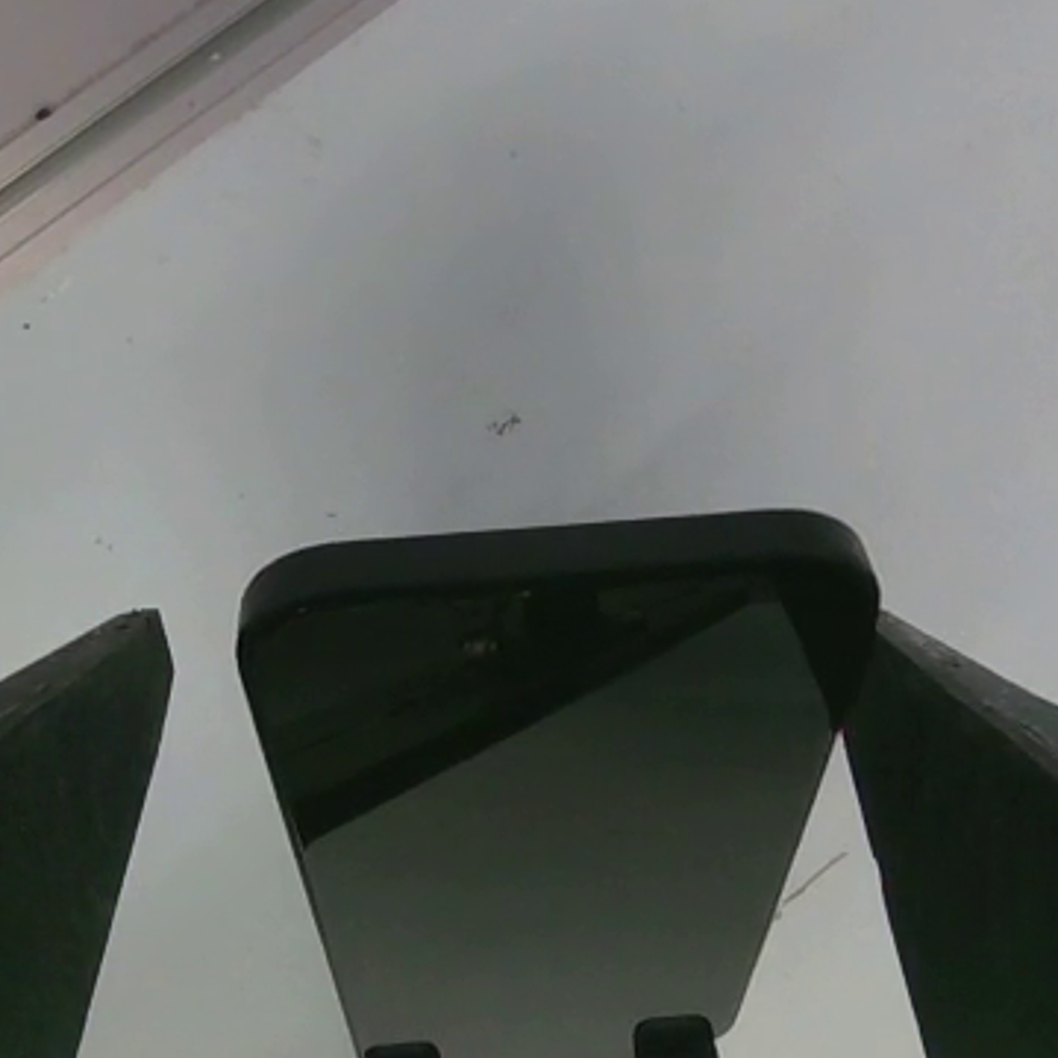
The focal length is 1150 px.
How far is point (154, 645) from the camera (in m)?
0.149
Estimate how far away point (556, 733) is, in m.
0.140
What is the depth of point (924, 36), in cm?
30.6
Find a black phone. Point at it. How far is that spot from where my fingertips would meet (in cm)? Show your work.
Where the fingertips would meet: at (495, 616), depth ≈ 14.9 cm
Black phone: at (548, 742), depth ≈ 14.1 cm
Ahead = object depth - fingertip depth = 14.1 - 14.9 = -0.8 cm
Right of the fingertips ≈ 0.7 cm
Down from the fingertips ≈ 1.5 cm
Total distance = √(ahead² + right² + down²) = √((-0.8)² + 0.7² + 1.5²) = 1.8 cm
